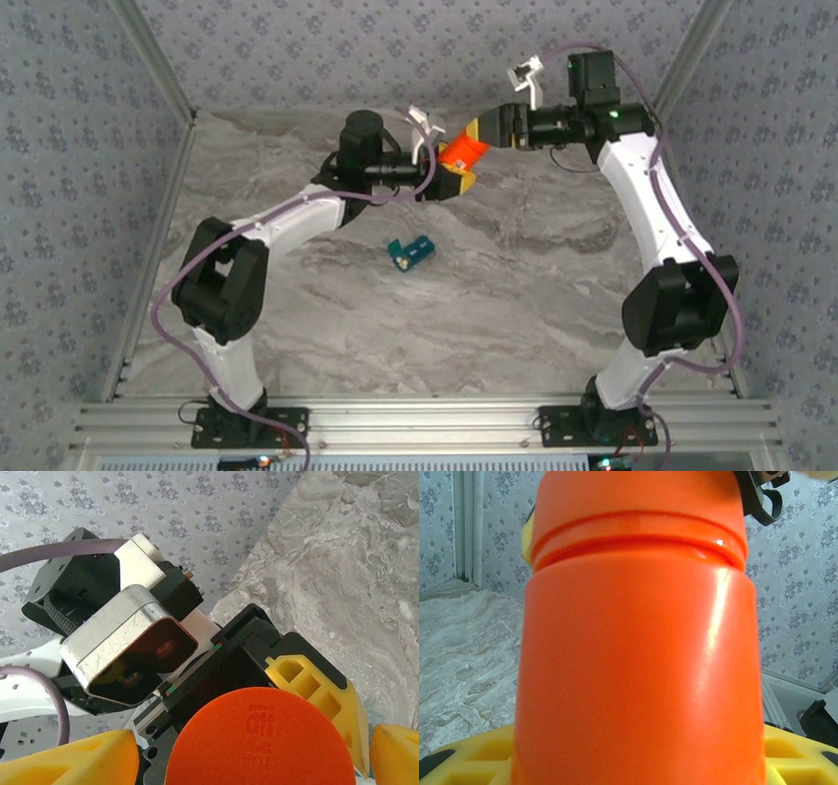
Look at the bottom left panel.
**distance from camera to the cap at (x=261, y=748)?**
82 mm

